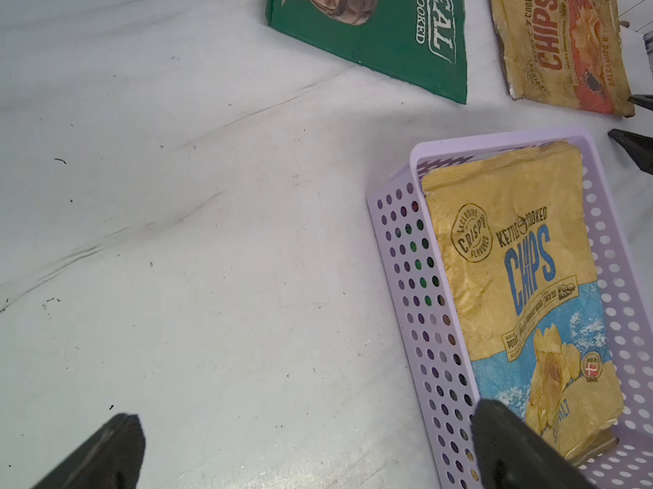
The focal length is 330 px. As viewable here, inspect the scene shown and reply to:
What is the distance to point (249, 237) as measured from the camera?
28.1cm

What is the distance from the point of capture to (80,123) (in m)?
0.229

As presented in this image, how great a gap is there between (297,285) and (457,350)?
0.133 meters

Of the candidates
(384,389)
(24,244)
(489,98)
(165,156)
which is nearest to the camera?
(24,244)

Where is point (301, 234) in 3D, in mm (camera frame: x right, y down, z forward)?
(-25, -8, 304)

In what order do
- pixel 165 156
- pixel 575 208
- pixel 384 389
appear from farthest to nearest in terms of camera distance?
pixel 575 208 → pixel 384 389 → pixel 165 156

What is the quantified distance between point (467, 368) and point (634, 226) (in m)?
0.495

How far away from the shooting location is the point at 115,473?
0.077 m

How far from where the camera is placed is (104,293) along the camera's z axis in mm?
223

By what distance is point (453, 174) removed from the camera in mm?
288

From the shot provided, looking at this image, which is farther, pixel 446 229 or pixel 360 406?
pixel 360 406

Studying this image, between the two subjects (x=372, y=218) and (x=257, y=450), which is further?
(x=372, y=218)

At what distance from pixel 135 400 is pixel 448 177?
28.8 centimetres

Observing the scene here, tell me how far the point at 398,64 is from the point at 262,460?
15.55 inches

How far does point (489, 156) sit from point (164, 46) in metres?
0.304

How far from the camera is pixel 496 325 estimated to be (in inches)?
11.37

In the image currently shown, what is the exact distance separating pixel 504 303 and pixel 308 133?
8.72 inches

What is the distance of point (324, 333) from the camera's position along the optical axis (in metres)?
0.301

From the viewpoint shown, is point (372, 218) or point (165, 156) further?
point (372, 218)

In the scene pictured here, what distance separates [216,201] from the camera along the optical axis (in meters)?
0.271

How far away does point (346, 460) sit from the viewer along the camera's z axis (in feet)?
0.962

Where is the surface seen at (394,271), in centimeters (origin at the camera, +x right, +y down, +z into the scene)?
(6.1, 2.3, 32.3)

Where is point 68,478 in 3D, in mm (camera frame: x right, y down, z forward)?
(-53, 45, 63)
